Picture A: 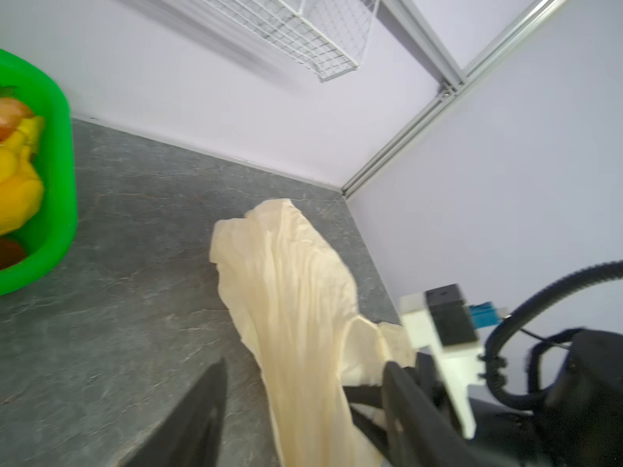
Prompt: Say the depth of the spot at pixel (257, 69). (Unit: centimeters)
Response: 46.3

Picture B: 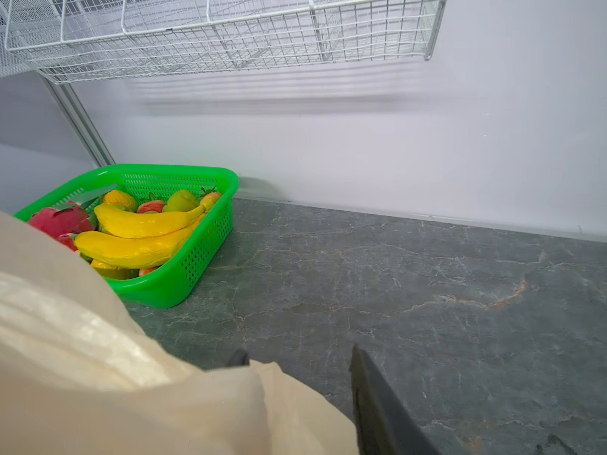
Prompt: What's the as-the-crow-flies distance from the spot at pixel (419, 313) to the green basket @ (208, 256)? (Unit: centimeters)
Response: 32.5

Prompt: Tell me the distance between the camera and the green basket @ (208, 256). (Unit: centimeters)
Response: 42.3

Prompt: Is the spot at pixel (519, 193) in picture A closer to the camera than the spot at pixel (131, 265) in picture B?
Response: no

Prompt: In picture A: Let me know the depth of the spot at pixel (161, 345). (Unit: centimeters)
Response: 30.9

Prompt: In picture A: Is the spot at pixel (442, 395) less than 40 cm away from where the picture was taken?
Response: yes

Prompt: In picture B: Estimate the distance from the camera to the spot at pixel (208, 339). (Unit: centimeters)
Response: 34.3

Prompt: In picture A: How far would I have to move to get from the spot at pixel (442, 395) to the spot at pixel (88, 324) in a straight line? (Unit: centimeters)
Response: 35.4

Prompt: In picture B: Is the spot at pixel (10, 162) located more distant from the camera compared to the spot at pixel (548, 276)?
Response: yes

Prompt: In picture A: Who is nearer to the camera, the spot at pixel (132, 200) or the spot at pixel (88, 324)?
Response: spot at pixel (88, 324)

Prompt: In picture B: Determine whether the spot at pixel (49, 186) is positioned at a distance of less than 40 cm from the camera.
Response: no

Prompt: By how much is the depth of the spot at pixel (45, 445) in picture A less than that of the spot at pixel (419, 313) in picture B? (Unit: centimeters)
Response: 12.3

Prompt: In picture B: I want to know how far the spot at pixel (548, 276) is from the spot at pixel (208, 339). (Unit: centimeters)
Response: 47.0

